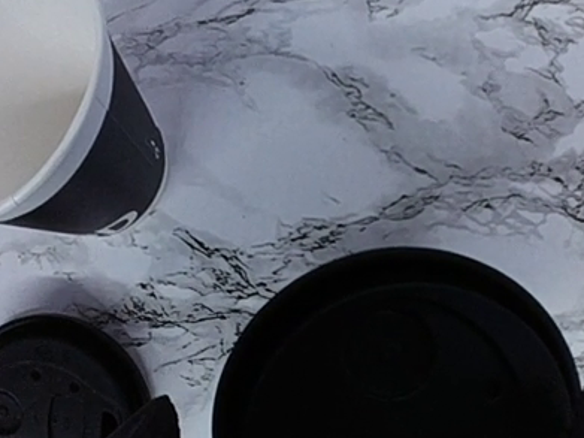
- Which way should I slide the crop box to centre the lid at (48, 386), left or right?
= left
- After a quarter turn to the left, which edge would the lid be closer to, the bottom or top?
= bottom
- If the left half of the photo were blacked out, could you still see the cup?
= no
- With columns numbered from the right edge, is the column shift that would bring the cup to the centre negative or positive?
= negative
